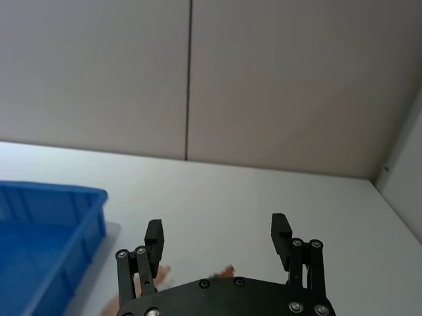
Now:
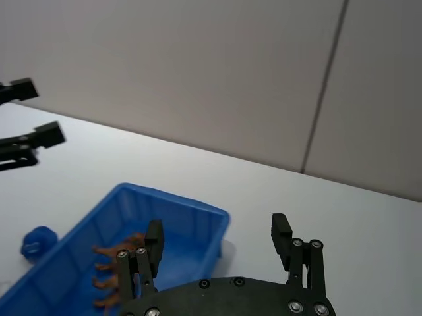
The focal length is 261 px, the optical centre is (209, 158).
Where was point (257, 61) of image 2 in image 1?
[128, 60]
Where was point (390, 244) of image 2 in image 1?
[253, 202]
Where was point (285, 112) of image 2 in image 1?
[161, 105]
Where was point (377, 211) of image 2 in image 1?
[245, 180]
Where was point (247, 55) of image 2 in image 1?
[119, 55]
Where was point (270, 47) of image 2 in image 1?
[137, 48]
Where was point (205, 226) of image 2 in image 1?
[85, 208]
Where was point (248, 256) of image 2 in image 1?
[133, 231]
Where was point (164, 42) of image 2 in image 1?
[33, 43]
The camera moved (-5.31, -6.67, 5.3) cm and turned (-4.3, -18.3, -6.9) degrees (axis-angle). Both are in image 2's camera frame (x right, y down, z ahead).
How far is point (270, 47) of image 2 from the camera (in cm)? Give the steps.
Match in image 1: (137, 48)
Lens distortion: small
With the camera's turn undone = (137, 48) rotated by (4.3, 18.3, 6.9) degrees = (236, 25)
Disparity in x = 236 - 270 = -34 px
Pixels from centre = 236 - 209 = 27 px
Depth = (focal length · move right - pixels from centre · move ahead) / disparity = (261 · (-5.31) - 27 · 5.3) / (-34) = (-1385.91 - 143.1) / (-34) = -1529.01 / (-34) = 45.0 cm
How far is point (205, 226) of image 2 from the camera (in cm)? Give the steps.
Match in image 1: (85, 208)
Lens distortion: small
With the camera's turn undone = (85, 208) rotated by (4.3, 18.3, 6.9) degrees = (174, 175)
Disparity in y = 175 - 226 = -51 px
Pixels from centre = 175 - 158 = 17 px
Depth = (focal length · move down - pixels from centre · move ahead) / disparity = (261 · (-6.67) - 17 · 5.3) / (-51) = (-1740.87 - 90.1) / (-51) = -1830.97 / (-51) = 35.9 cm
